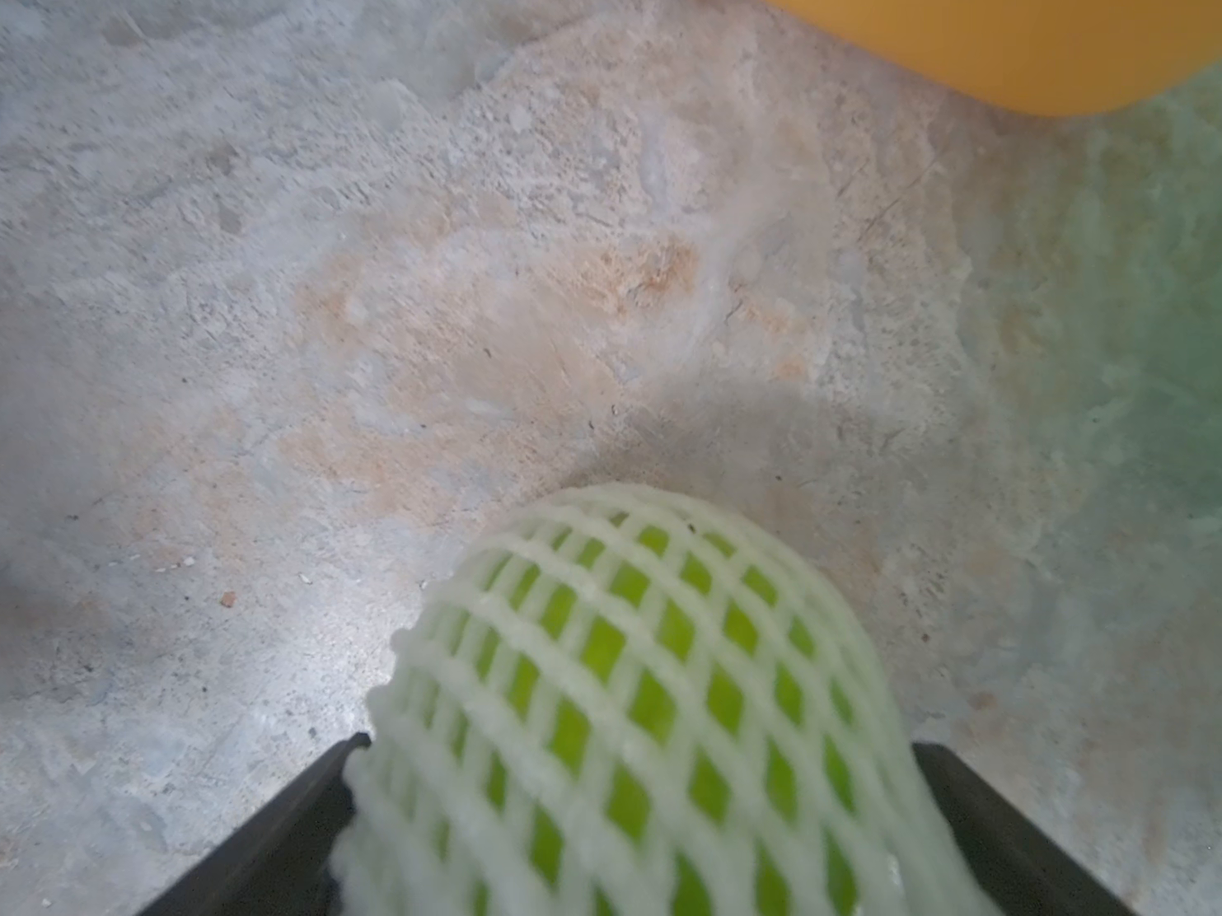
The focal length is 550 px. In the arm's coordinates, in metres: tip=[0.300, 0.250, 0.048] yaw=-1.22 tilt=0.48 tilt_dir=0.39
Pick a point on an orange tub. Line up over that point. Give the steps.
Orange tub: pixel (1069, 20)
Where the gripper would land: (642, 684)
Gap right in the picture: about 0.068 m
Gap up in the picture: about 0.114 m
Picture right, in the arm's axes = (cos(yaw), sin(yaw)) = (cos(-1.22), sin(-1.22)) = (0.344, -0.939)
Picture up, in the arm's axes = (-sin(yaw), cos(yaw)) = (0.939, 0.344)
Move = gap right * picture right + gap up * picture up = 0.068 * (0.344, -0.939) + 0.114 * (0.939, 0.344) = (0.130, -0.025) m
Goal = tip + move = (0.300, 0.250) + (0.130, -0.025) = (0.430, 0.225) m
Distance to move = sqrt(0.130^2 + (-0.025)^2) = 0.132 m
Lined up already (within 0.02 m)? 0.132 >= 0.02, so no
